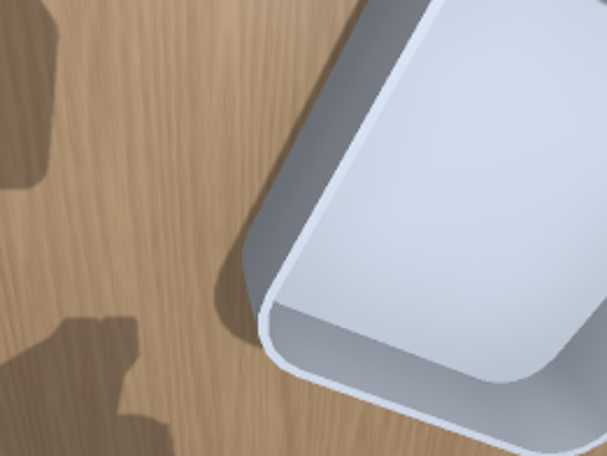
How distant is the surface at (538, 233) from the surface at (531, 31)?
=> 64 mm.
I'd like the distance from the camera to the surface at (529, 187).
=> 244 mm.
What depth would a depth sensor at the camera report for the surface at (138, 322)?
=> 240 mm.
Estimate depth: the tray at (552, 168).
=> 243 mm.
Please compute the straight-line distance between the tray at (552, 168) and the surface at (308, 308).
=> 86 mm.
The surface at (538, 233) — depth?
=> 251 mm.
depth from camera for the surface at (308, 308)
=> 247 mm.
